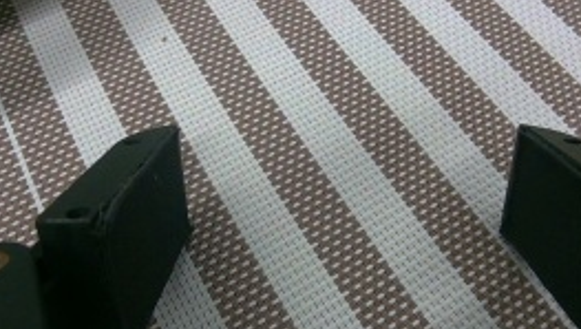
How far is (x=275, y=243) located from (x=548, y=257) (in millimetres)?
52

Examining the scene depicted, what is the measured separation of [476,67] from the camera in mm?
120

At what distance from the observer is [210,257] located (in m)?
0.101

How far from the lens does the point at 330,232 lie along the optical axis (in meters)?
0.102

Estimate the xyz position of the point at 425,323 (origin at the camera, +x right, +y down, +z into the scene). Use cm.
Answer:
(2.7, 3.1, 9.3)

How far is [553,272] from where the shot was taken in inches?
3.09

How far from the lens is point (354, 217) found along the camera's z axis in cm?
10.3

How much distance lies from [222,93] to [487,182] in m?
0.066

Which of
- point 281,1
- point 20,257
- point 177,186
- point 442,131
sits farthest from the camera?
point 281,1

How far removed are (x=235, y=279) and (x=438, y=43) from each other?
7.9 centimetres

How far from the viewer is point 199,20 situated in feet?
0.427

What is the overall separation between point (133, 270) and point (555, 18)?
0.122 meters

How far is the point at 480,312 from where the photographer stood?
0.093 metres

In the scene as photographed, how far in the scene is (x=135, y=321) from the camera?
74 mm

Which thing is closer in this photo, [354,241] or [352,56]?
[354,241]

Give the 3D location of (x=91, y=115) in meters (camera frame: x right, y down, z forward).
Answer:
(-0.047, -0.012, 0.118)

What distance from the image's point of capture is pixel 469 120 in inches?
4.45

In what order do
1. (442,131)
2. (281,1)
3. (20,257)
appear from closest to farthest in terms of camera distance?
(20,257) < (442,131) < (281,1)

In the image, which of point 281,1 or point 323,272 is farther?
point 281,1

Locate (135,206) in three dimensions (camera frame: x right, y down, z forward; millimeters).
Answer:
(-24, 7, 75)

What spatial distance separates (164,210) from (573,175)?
0.224 ft
